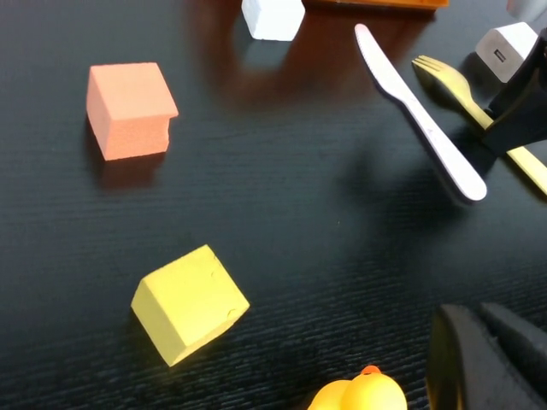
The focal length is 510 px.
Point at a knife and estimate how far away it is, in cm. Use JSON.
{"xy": [466, 178], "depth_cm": 39.4}
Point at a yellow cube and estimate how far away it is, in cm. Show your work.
Position in the image: (189, 301)
Edge pixels: (145, 329), (229, 276)
Size in the image = √((229 − 145)² + (329 − 276)²) = 99 px
Physical size ≈ 4.8 cm
Depth = focal length × physical size / size in the image = 510 × 4.8 / 99 = 24.7 cm
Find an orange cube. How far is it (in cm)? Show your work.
Position in the image: (132, 107)
Edge pixels: (125, 64), (138, 156)
Size in the image = √((138 − 125)² + (156 − 64)²) = 93 px
Physical size ≈ 5.1 cm
Depth = focal length × physical size / size in the image = 510 × 5.1 / 93 = 28.0 cm
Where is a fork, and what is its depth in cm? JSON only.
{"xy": [449, 76], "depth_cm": 45.7}
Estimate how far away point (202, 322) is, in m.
0.227
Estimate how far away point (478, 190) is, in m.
0.392
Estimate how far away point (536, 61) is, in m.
0.379
